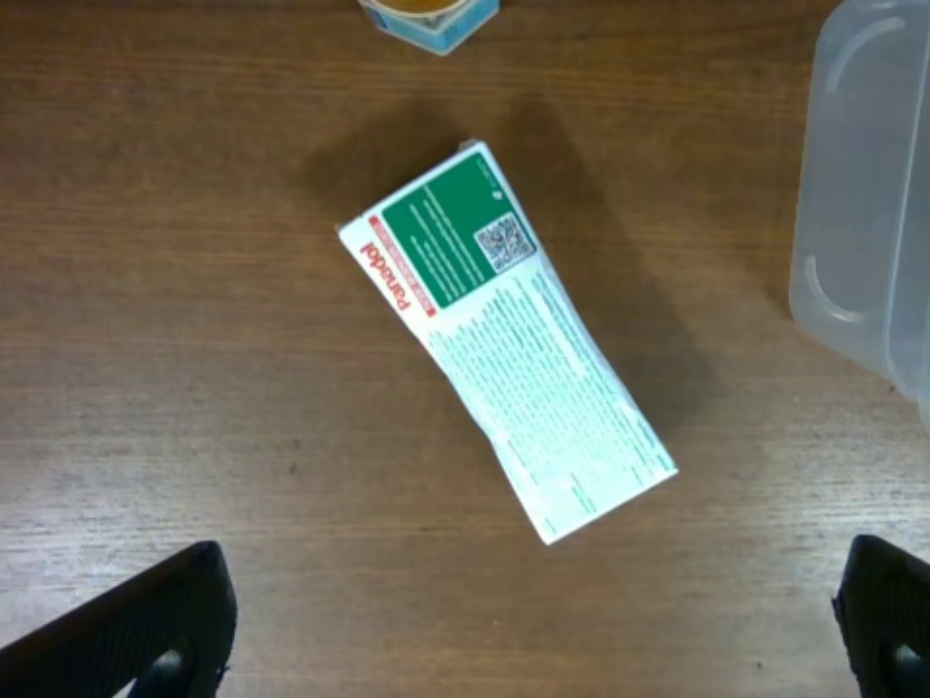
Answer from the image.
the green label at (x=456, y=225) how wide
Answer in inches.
about 1.3 in

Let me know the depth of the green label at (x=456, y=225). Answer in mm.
about 185 mm

